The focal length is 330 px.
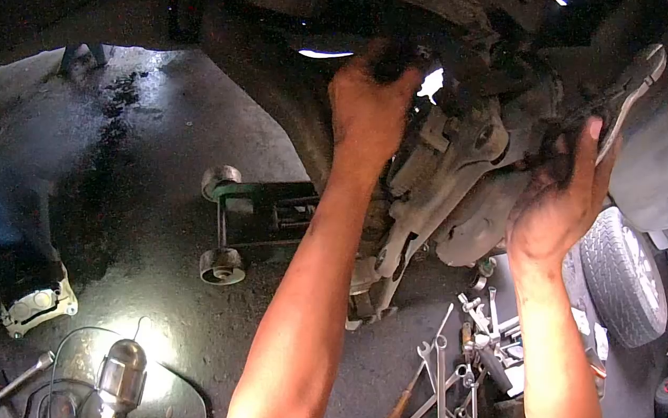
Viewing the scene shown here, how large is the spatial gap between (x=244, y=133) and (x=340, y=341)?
779mm

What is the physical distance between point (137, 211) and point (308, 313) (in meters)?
0.604

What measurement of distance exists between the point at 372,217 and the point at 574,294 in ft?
4.147

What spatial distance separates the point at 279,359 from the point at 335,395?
0.449 m

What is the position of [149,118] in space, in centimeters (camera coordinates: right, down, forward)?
(-52.9, -27.8, 81.6)

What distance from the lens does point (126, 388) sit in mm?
409

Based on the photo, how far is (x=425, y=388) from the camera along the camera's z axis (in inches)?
25.55

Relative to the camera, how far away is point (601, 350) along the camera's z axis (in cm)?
94.0

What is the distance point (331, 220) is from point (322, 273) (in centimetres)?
4.3

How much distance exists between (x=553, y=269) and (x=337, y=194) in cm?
18.7

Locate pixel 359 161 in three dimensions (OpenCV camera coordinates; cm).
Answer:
(2.1, -4.0, 27.2)

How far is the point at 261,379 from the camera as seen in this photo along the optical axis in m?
0.230

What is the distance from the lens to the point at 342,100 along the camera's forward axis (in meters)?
0.273

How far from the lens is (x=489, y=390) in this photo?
70.3 centimetres

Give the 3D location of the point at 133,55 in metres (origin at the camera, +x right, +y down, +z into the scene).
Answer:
(-0.740, -0.595, 0.956)

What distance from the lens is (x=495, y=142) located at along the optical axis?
209 mm

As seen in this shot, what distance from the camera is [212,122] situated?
0.891 metres

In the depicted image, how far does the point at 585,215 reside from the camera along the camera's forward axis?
174 mm
